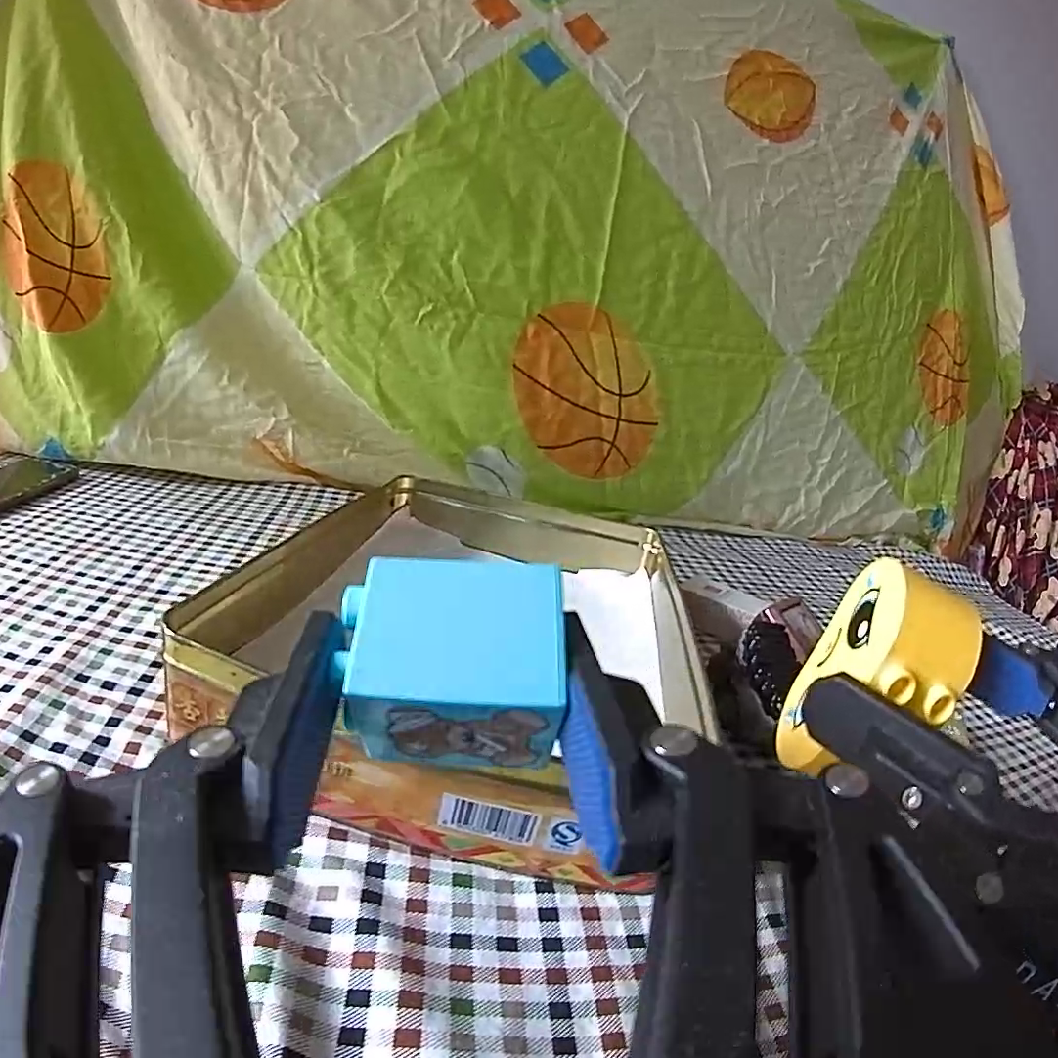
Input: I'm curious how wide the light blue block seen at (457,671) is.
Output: I'd put it at 37 millimeters.
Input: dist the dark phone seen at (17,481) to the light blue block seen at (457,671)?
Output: Close to 469 millimeters.
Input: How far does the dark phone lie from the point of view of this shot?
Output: 404 millimeters or so.
